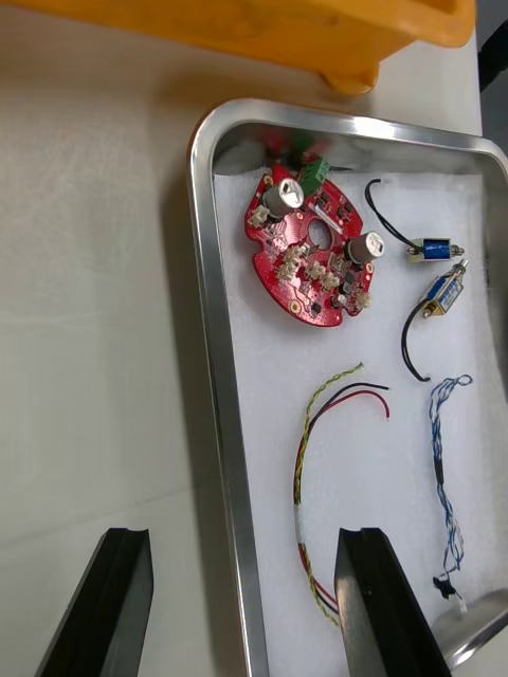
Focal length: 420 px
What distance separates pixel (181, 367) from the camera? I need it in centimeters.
21.6
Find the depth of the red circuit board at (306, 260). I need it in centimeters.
23.2
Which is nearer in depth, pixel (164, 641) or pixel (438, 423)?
pixel (164, 641)
